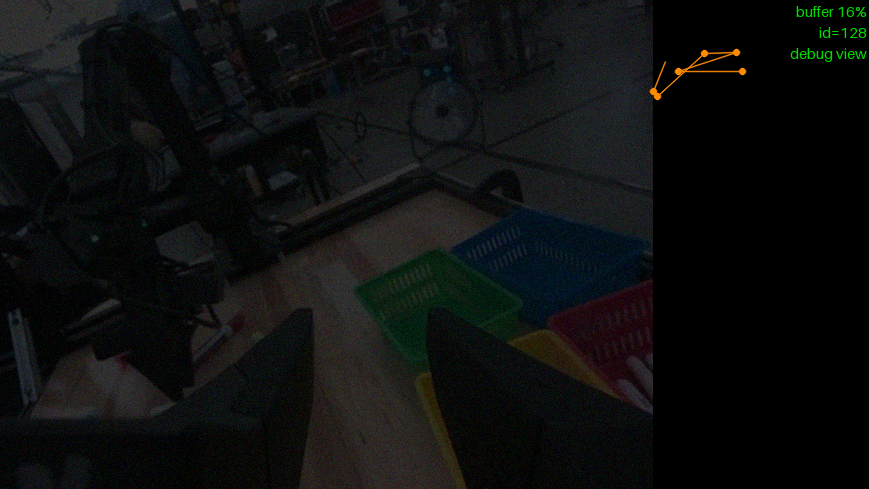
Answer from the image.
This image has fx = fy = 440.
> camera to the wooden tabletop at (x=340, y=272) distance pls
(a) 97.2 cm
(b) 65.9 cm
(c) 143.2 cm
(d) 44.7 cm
b
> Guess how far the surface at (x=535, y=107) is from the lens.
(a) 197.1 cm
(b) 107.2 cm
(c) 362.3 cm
c
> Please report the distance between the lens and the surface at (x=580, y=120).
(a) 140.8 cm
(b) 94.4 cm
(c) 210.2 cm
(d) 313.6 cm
d
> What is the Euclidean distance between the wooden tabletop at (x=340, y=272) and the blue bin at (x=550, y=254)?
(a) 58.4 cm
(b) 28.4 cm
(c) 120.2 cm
b
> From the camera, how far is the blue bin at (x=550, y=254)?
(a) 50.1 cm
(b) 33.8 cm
a
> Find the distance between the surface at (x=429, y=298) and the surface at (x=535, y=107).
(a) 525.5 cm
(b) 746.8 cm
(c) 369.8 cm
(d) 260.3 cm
c
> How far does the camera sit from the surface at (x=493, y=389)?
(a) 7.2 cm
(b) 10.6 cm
a
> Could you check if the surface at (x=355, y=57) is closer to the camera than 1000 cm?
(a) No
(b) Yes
b
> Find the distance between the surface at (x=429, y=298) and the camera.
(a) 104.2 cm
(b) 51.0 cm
b
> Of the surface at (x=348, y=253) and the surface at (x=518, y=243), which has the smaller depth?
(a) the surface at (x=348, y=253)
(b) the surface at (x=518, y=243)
b
